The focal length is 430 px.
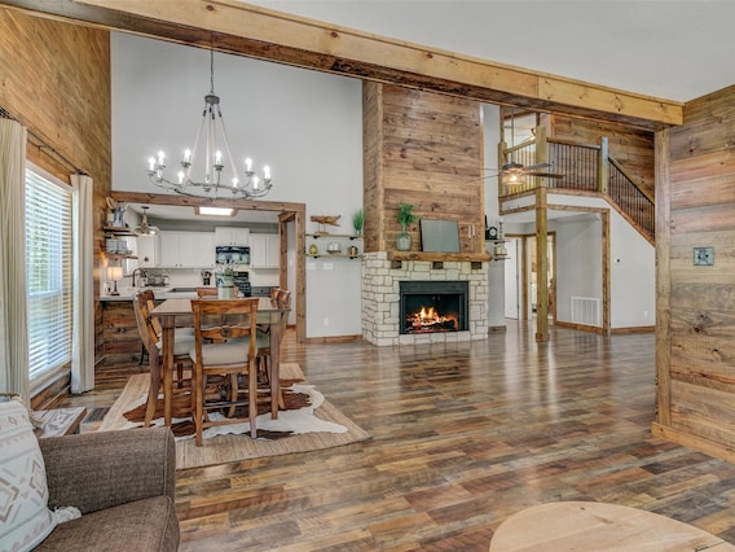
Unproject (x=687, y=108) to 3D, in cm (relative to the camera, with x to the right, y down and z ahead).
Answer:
(220, -115, 289)

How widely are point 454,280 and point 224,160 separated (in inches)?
162

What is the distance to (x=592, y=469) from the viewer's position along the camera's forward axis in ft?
8.15

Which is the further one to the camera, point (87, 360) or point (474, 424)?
point (87, 360)

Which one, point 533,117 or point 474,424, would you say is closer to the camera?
point 474,424

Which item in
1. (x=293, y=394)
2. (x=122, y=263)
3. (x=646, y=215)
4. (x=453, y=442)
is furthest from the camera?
(x=646, y=215)

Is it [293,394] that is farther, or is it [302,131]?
[302,131]

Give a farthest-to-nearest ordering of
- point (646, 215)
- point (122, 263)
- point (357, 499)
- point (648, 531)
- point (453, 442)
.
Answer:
point (646, 215) > point (122, 263) > point (453, 442) > point (357, 499) > point (648, 531)

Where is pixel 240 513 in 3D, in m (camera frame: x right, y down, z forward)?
(-0.61, 1.15, 2.11)

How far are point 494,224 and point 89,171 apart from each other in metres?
6.51

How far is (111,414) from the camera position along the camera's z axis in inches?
143

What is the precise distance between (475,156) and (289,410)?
5492mm

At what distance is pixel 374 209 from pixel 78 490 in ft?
19.4

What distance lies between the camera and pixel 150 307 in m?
4.20

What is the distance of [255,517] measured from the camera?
2.07m

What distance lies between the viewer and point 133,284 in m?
8.07

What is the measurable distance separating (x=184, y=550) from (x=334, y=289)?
550 centimetres

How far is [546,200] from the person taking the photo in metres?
7.39

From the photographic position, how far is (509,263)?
10.3 meters

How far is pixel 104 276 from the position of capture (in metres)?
5.82

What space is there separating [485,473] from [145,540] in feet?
6.11

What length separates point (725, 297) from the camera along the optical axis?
104 inches

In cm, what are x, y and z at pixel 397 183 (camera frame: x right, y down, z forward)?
(49, -147, 685)
